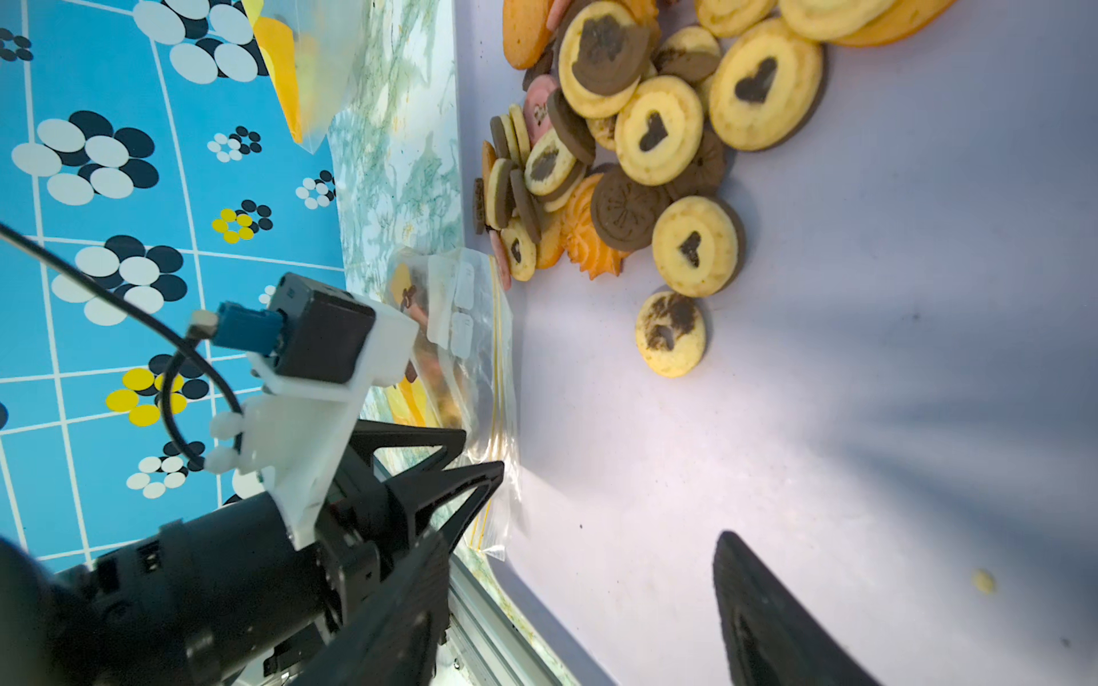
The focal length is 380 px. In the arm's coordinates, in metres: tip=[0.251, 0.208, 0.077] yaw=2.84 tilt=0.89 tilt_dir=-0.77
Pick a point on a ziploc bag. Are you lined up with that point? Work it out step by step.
Ziploc bag: pixel (455, 391)
Where the gripper would land if lowered straight down: (711, 469)
Error right in the picture ≈ -0.211 m
Error up in the picture ≈ -0.012 m (as if seen from straight overhead; perspective puts the point's pixel above the landing spot)
Picture right, in the arm's axes = (cos(yaw), sin(yaw)) = (cos(2.84), sin(2.84)) = (-0.955, 0.297)
Picture up, in the arm's axes = (-sin(yaw), cos(yaw)) = (-0.297, -0.955)
Move = error right · picture right + error up · picture up = -0.211 · (-0.955, 0.297) + (-0.012) · (-0.297, -0.955) = (0.205, -0.051) m
New position = tip + move = (0.251, 0.208) + (0.205, -0.051) = (0.456, 0.157) m
Distance to move = √(0.205² + (-0.051)²) = 0.211 m
Lined up (within 0.02 m)? 0.211 ≥ 0.02, so no
